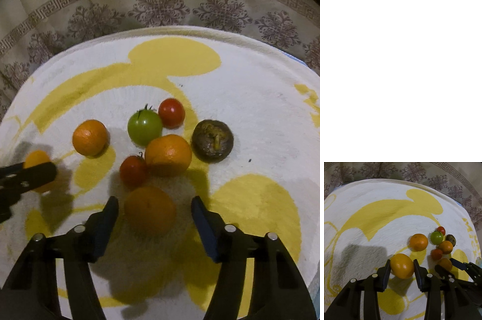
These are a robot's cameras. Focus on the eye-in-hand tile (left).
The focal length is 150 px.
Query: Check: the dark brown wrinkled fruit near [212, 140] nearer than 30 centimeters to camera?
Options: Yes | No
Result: Yes
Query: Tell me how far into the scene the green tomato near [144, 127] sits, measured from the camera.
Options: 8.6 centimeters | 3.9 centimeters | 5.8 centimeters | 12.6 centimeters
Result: 12.6 centimeters
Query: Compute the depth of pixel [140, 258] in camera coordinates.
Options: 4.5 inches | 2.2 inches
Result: 4.5 inches
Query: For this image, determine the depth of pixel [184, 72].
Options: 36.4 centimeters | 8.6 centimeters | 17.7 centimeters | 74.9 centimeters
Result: 17.7 centimeters
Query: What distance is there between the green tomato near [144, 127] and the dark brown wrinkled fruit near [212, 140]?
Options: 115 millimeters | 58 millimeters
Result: 58 millimeters
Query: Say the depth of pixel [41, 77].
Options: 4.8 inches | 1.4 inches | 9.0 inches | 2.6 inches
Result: 9.0 inches
